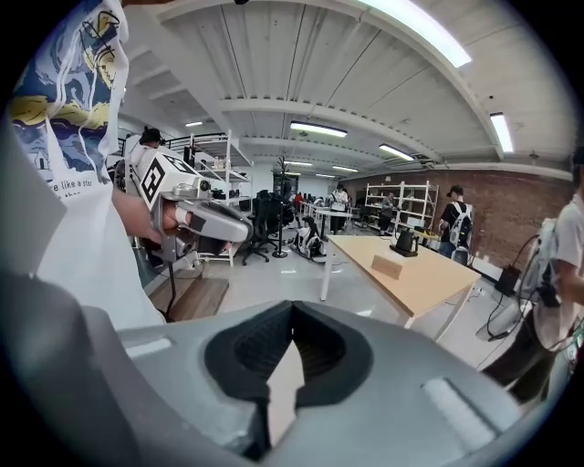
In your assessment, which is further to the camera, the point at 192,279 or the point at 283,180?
the point at 283,180

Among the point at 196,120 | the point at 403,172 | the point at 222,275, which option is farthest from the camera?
the point at 403,172

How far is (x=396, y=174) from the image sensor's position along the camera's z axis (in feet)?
14.09

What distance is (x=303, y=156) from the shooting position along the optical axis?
4.96 m

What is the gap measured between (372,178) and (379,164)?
66.6cm

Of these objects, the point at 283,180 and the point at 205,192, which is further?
the point at 283,180

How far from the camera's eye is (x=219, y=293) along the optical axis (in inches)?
50.50

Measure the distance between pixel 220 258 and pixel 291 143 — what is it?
3.80m

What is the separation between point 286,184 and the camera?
223.0cm

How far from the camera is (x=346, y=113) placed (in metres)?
2.07

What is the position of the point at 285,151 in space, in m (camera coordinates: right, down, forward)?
(-0.308, -3.003, 4.640)

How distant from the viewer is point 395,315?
1214 millimetres

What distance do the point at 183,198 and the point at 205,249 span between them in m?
0.09

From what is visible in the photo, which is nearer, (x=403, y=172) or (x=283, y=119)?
(x=283, y=119)

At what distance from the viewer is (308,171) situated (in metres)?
5.22

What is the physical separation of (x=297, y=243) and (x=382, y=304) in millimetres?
1844

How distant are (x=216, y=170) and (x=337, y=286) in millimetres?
2289

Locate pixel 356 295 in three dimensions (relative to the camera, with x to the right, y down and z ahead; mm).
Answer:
(793, 795, 1564)

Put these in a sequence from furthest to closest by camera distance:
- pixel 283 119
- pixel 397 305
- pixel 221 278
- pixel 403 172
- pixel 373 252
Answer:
pixel 403 172
pixel 283 119
pixel 221 278
pixel 373 252
pixel 397 305

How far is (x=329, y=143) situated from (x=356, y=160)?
158.8cm

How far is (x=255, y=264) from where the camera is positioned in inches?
82.72

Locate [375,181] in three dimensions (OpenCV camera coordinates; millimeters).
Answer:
(3374, -2112, 4995)

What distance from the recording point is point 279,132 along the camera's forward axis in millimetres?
3317
